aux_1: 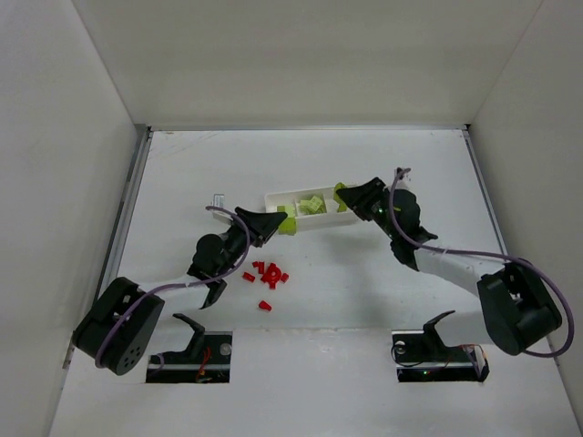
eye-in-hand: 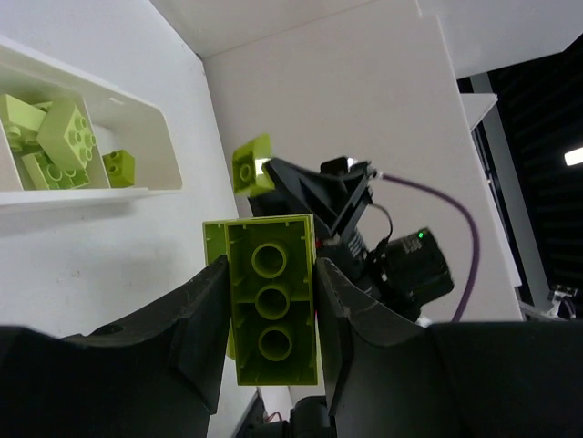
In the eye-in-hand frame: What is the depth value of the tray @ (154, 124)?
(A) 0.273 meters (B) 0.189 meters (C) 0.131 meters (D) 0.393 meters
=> D
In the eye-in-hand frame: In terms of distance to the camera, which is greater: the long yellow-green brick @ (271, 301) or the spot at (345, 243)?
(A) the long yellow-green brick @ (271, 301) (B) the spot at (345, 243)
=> B
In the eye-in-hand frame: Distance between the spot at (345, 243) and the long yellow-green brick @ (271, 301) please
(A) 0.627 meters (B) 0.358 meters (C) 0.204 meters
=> C
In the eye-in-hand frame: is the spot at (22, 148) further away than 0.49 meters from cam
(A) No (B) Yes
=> A
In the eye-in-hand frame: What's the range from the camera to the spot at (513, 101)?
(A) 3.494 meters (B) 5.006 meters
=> A
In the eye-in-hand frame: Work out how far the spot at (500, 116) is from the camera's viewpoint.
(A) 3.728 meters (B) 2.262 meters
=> A
